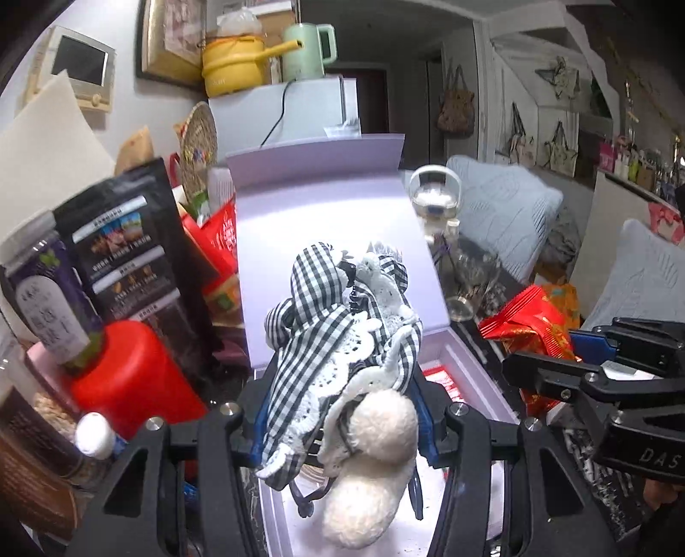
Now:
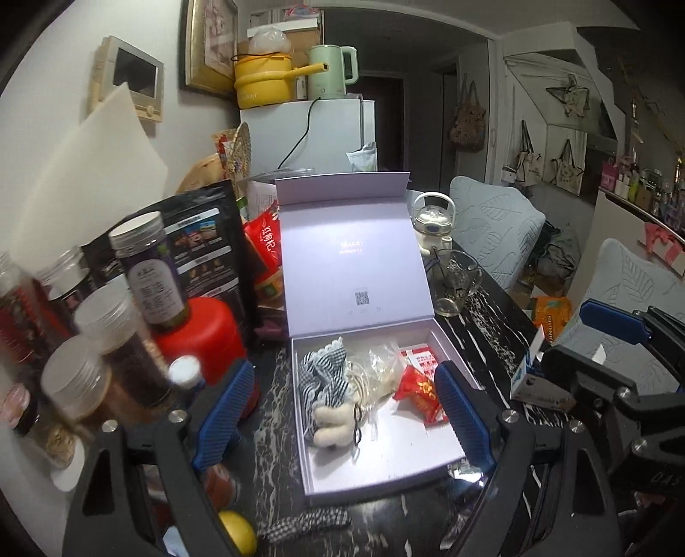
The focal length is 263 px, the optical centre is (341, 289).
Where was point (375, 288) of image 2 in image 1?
hidden
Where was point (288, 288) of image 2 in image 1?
[246, 300]
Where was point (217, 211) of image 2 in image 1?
[144, 201]
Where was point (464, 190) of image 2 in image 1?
[462, 170]
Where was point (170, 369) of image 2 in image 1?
[78, 430]
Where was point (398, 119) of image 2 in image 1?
[382, 110]
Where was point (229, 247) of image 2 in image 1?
[161, 249]
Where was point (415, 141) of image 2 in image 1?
[401, 131]
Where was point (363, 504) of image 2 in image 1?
out of view
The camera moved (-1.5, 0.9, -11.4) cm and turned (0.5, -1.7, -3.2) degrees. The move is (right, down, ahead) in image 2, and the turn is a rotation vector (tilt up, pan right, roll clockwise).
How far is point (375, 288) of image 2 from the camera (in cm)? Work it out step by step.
In image 1: hidden, so can't triangulate
Estimated depth: about 39.5 cm
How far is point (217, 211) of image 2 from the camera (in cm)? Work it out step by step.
In image 1: (144, 201)
Lens distortion: too large to triangulate
Estimated depth: about 31.0 cm
